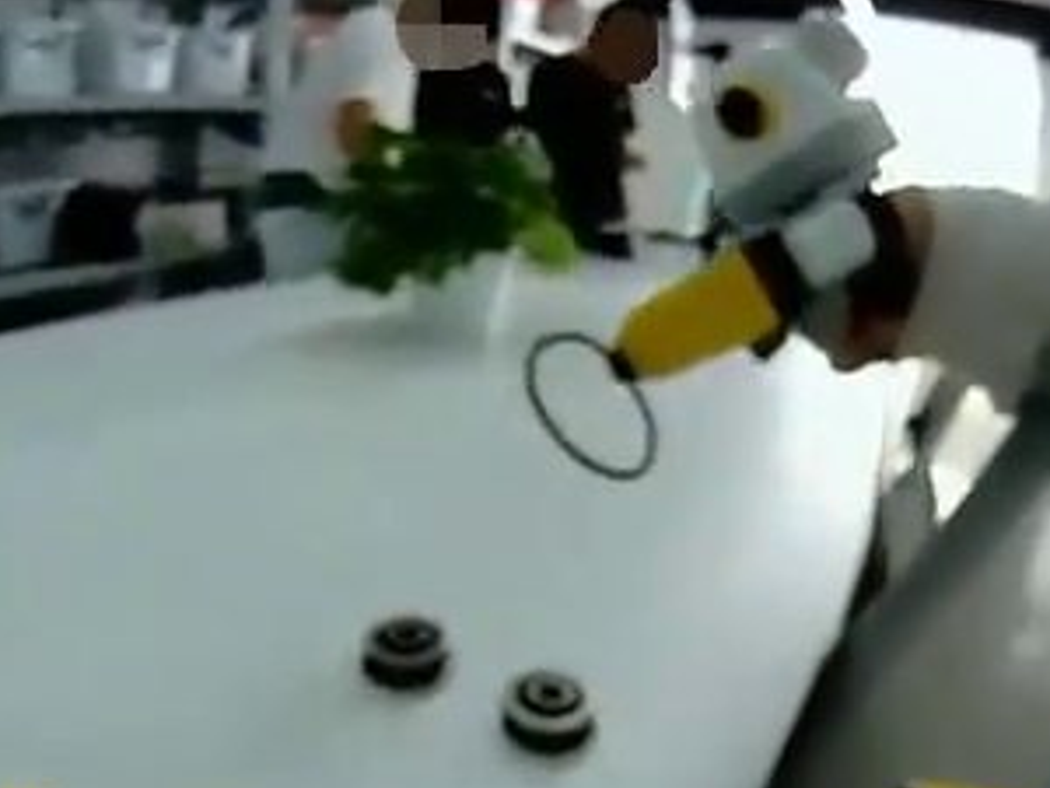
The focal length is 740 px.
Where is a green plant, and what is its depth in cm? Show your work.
Position in the image: (421, 204)
Edge pixels: (339, 216), (547, 187)
Apparent size = √((547 − 339)² + (216 − 187)²) = 210 px
Actual size ≈ 27.9 cm
Distance = focal length × actual size / apparent size = 740 × 27.9 / 210 = 98.3 cm
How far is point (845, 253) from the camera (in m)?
0.202
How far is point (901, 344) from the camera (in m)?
0.270
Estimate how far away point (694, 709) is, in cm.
33.6
